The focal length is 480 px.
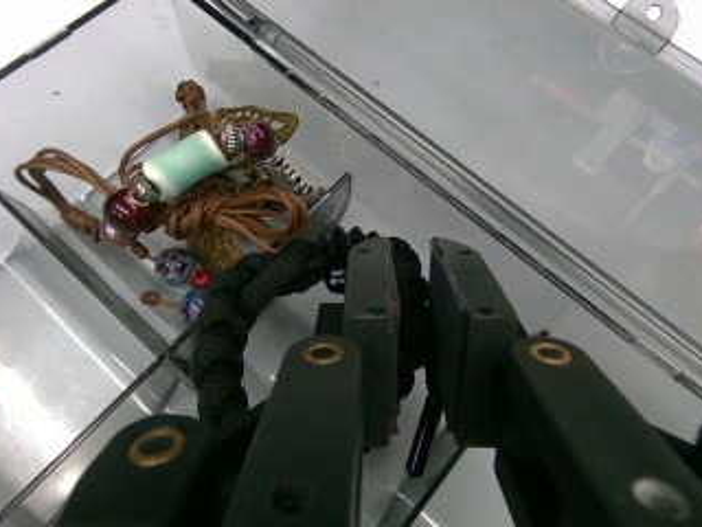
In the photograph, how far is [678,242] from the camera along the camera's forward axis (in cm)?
14.1

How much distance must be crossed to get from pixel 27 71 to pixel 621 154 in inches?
7.55

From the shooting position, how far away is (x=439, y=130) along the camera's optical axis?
0.496 feet

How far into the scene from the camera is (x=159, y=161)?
98 millimetres

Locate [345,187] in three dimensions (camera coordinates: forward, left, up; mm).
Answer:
(103, 1, 16)

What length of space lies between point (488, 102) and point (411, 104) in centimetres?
2.6

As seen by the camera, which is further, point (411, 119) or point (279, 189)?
point (411, 119)

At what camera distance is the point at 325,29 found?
163 mm

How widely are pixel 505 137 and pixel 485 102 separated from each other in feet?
0.047

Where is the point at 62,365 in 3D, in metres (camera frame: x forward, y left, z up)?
(0.123, 0.073, -0.026)

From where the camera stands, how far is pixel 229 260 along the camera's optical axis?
0.122 metres

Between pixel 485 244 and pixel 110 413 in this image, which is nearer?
pixel 110 413

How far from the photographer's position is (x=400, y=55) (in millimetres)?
160

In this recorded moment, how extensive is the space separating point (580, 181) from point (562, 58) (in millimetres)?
49

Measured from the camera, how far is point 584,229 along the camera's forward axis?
14.2 centimetres

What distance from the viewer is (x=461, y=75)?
159 mm

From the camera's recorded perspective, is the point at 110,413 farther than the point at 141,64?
No
